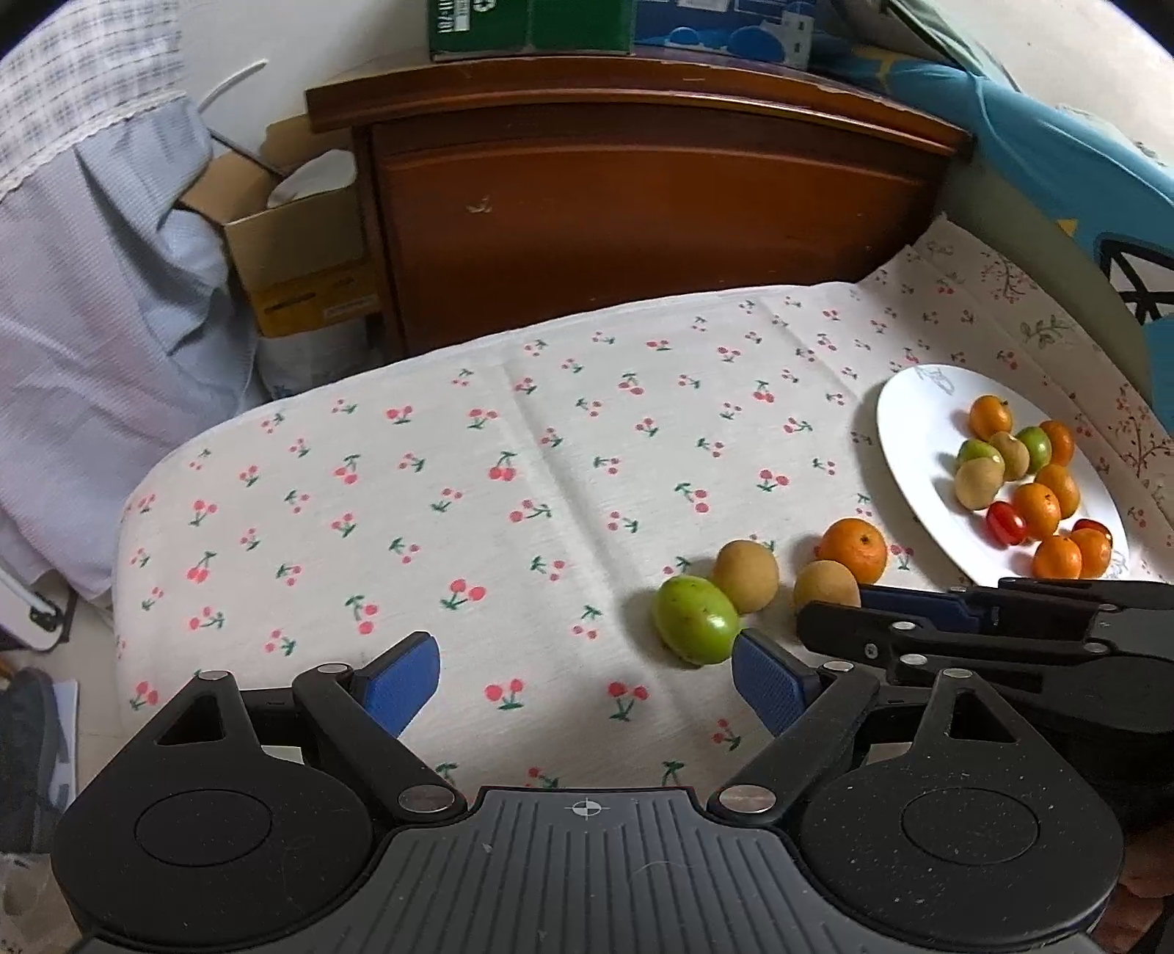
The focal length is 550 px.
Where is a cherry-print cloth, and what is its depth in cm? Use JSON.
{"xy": [507, 494], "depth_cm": 24.5}
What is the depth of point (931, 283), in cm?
35.8
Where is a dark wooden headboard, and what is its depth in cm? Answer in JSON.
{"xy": [527, 190], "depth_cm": 30.2}
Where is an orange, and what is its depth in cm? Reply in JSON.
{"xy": [850, 541], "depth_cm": 21.0}
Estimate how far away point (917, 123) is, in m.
0.28
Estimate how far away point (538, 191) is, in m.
0.30
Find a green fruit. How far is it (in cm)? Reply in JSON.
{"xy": [695, 617], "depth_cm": 18.8}
